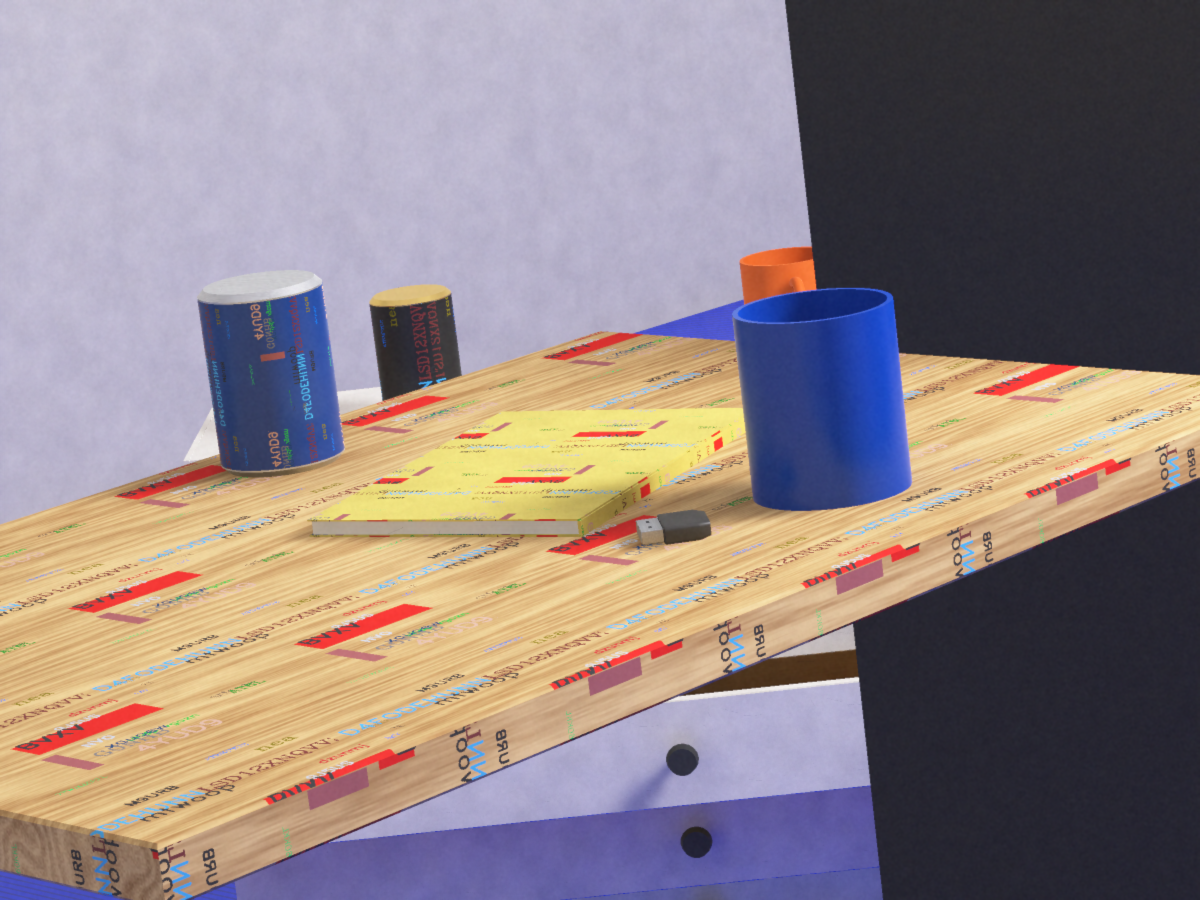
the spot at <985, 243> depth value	280 centimetres
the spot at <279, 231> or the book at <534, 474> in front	the book at <534, 474>
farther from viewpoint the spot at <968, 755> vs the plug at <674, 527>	the spot at <968, 755>
